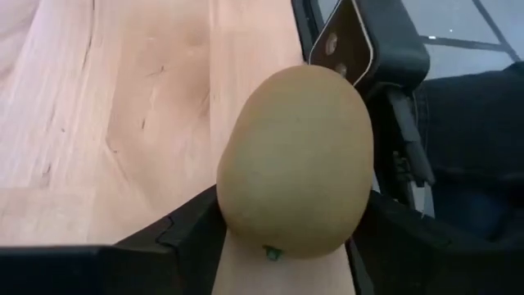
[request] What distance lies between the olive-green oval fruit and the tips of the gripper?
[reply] 3.7 centimeters
